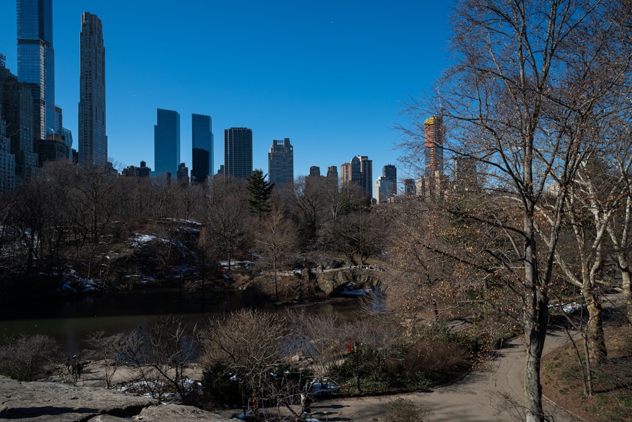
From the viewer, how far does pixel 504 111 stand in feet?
23.6

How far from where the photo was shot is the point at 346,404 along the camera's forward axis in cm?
1155

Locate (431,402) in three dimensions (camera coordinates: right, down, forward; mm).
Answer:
(3336, 5508, 11617)

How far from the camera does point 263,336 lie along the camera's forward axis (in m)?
10.9

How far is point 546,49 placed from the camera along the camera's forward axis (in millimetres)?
7367

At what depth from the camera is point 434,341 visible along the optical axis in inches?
614

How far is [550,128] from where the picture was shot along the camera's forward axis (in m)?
7.61

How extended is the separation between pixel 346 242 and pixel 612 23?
35.7 m

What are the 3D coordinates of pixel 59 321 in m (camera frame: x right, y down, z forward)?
(-16.43, 7.09, 25.89)

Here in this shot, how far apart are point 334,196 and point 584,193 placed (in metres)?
45.3

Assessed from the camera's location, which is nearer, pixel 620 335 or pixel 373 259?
pixel 620 335

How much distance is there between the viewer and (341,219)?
4612cm

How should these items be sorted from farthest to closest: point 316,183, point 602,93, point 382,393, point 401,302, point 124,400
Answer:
point 316,183, point 401,302, point 382,393, point 602,93, point 124,400

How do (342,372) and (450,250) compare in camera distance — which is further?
(342,372)

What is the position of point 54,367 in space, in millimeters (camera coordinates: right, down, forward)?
(-10019, 5984, 15484)

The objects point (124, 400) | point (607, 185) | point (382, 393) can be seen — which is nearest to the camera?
point (124, 400)

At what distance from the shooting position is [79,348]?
20344 mm

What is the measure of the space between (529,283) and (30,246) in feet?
133

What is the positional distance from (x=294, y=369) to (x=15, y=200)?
38330mm

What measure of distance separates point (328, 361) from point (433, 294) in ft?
22.2

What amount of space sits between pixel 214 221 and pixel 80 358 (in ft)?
92.9

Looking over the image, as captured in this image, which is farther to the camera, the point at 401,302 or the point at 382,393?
the point at 401,302

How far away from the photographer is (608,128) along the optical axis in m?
7.42
